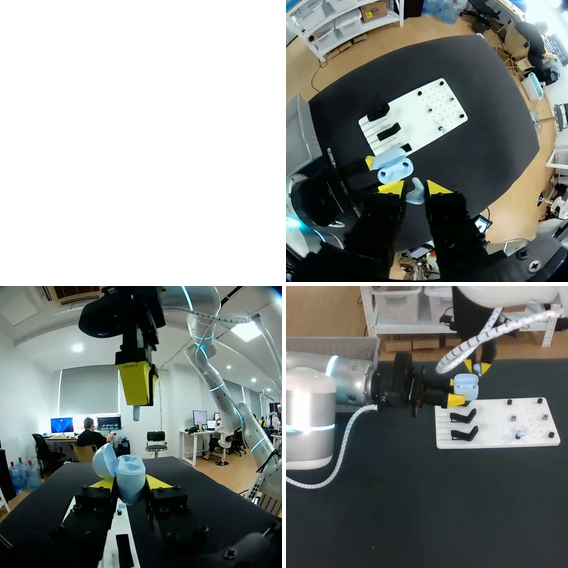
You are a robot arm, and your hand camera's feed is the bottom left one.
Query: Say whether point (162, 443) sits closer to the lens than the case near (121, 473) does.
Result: nope
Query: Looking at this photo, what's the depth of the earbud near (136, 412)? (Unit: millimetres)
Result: about 124 millimetres
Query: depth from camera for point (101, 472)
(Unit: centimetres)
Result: about 10 centimetres
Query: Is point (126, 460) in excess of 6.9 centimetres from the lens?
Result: yep
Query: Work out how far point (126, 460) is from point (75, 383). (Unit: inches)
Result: about 127 inches
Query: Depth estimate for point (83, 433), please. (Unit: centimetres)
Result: about 171 centimetres
